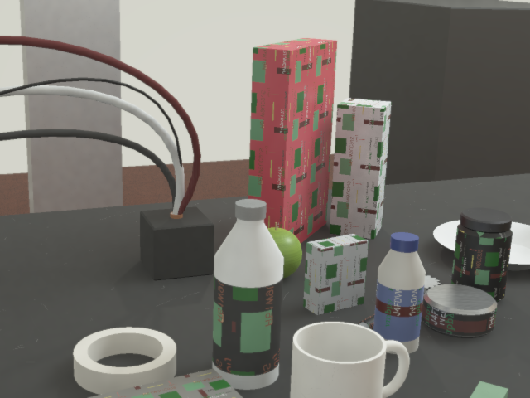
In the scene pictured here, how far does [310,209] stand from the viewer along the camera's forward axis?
4.061 ft

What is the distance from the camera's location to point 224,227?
128.0 cm

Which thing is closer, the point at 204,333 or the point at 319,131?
the point at 204,333

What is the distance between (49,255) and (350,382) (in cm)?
58.8

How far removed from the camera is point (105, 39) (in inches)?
132.55

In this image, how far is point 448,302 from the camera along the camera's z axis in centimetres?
93.5

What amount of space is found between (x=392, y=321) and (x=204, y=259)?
301 mm

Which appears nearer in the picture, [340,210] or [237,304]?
[237,304]

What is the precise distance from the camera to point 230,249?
2.532 ft

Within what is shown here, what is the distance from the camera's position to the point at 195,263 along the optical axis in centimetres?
106.9

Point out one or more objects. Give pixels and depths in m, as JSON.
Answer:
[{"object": "can", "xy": [459, 311], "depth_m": 0.915}]

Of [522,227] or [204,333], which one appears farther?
[522,227]

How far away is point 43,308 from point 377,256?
0.480 metres

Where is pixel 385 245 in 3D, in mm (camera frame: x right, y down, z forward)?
(183, 71, 1223)

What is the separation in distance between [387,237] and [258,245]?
0.530 m

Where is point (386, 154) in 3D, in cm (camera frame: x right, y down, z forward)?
(19.1, -7.0, 126.7)

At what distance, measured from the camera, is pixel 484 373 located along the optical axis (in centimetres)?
84.6

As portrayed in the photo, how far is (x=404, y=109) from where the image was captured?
2565 millimetres
